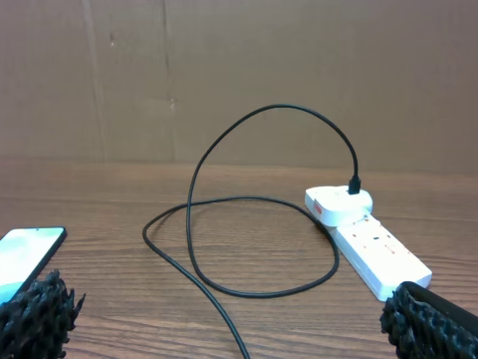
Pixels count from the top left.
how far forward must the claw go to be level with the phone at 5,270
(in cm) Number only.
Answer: 20.7
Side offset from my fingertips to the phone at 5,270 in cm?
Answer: left 26.0
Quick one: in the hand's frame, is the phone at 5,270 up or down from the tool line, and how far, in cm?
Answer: down 17.0
